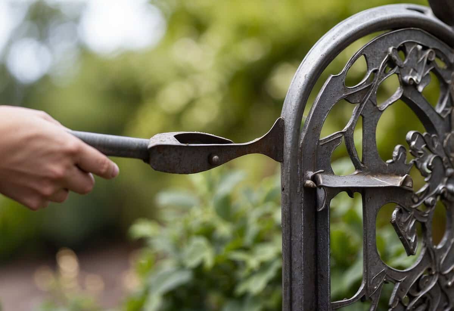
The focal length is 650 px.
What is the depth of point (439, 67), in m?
1.20
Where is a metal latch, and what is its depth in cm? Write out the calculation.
Location: (186, 149)
Endpoints: (75, 136), (283, 149)
Size in the image = √((283 - 75)² + (149 - 136)²) = 208 px
True size ≈ 30.3 cm
Depth = focal length · true size / size in the image = 650 · 30.3 / 208 = 94.7 cm
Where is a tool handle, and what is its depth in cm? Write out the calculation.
Location: (115, 145)
Endpoints: (69, 131), (147, 152)
Size in the image = √((147 - 69)² + (152 - 131)²) = 81 px
True size ≈ 11.4 cm
Depth = focal length · true size / size in the image = 650 · 11.4 / 81 = 91.5 cm
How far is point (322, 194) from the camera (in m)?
1.02
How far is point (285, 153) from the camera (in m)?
1.00
